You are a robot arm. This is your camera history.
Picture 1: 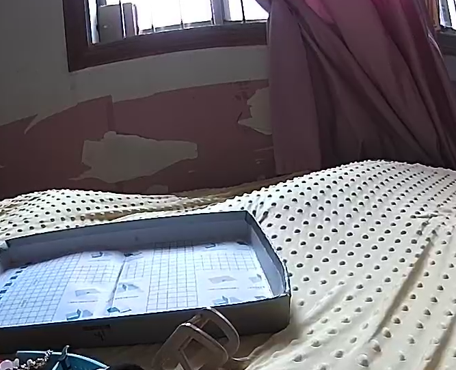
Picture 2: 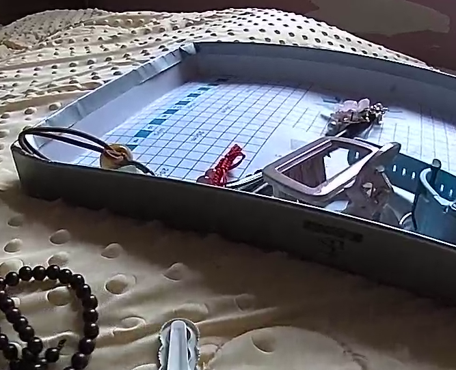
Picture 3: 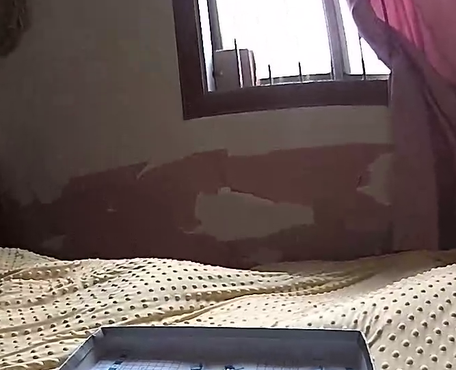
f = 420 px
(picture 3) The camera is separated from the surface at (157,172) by 139 centimeters.
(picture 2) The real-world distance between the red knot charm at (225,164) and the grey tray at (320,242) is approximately 9 centimeters.
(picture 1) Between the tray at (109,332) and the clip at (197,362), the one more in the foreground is the clip.
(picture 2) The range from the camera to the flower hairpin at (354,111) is 29 centimeters.
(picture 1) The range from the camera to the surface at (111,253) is 52 centimeters.
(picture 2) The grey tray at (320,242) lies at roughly 16 centimeters from the camera.
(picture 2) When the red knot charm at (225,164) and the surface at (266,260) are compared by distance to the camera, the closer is the surface at (266,260).
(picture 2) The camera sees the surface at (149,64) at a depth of 35 centimeters.
